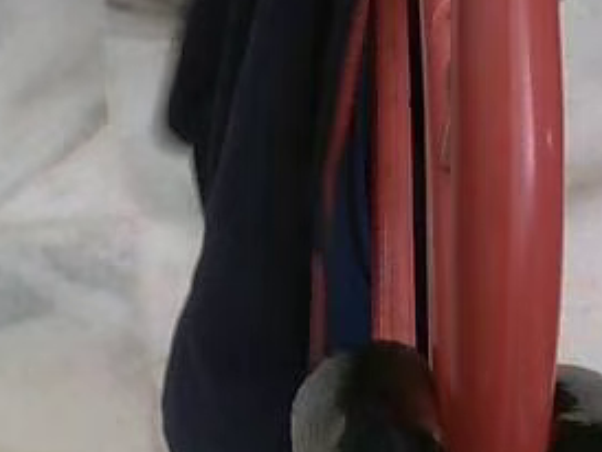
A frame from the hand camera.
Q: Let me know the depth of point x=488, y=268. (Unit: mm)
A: 66 millimetres
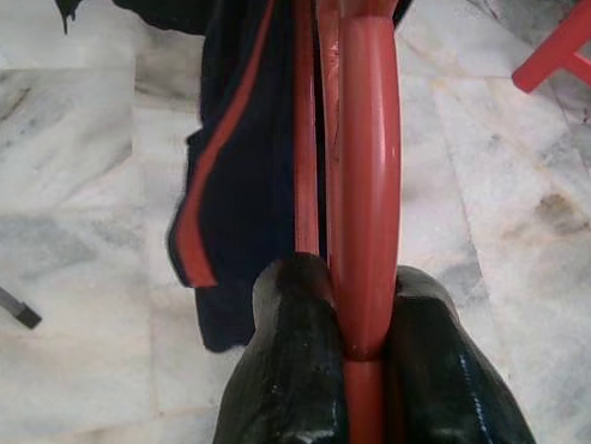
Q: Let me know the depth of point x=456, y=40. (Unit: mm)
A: 1157 millimetres
